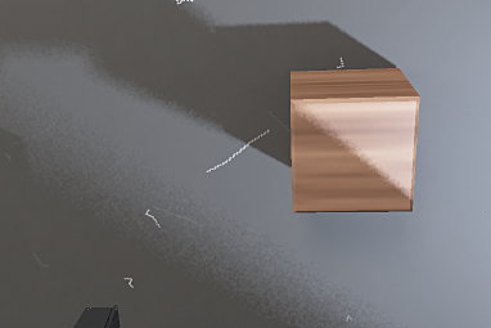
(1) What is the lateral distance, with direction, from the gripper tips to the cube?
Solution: 10 mm right
